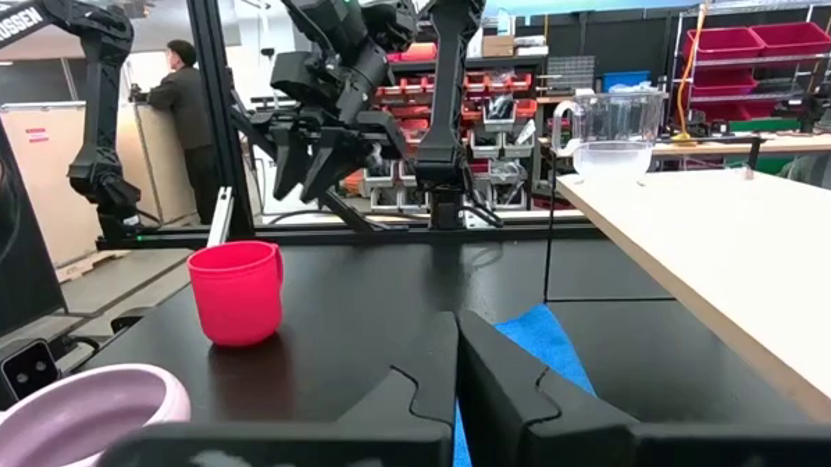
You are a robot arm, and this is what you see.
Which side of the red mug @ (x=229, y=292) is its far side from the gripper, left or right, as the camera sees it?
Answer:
left
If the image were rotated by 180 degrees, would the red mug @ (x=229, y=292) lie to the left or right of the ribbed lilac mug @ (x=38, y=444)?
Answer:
left
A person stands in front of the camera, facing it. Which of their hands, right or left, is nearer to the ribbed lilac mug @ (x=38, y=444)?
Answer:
right
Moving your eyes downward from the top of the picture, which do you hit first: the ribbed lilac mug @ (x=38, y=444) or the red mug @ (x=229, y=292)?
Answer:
the red mug
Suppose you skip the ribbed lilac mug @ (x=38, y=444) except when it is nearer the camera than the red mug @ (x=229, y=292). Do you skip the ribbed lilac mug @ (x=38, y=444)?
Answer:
no
